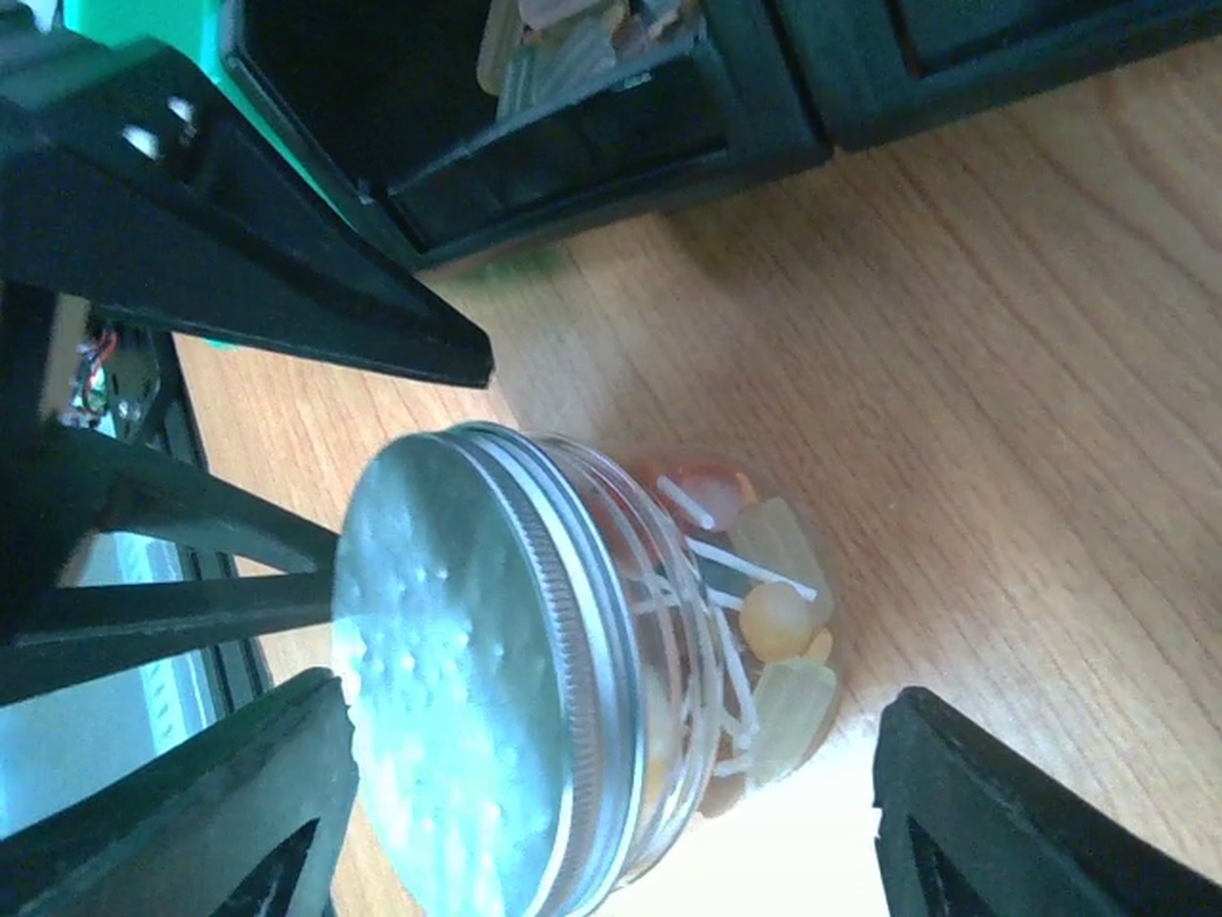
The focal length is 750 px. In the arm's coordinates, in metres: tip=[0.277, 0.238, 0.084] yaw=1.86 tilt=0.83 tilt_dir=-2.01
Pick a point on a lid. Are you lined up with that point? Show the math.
Lid: pixel (485, 650)
Going straight down, the gripper lands at: (802, 660)
Offset right in the picture ≈ -0.028 m
Offset up in the picture ≈ 0.005 m
Picture right, in the arm's axes = (cos(yaw), sin(yaw)) = (cos(1.86), sin(1.86)) = (-0.285, 0.958)
Picture up, in the arm's axes = (-sin(yaw), cos(yaw)) = (-0.958, -0.285)
Move = offset right × picture right + offset up × picture up = -0.028 × (-0.285, 0.958) + 0.005 × (-0.958, -0.285) = (0.003, -0.028) m
Target = tip + move = (0.277, 0.238) + (0.003, -0.028) = (0.280, 0.210) m
Length of the move = √(0.003² + (-0.028)²) = 0.028 m
Lined up (within 0.02 m)? 0.028 ≥ 0.02, so no
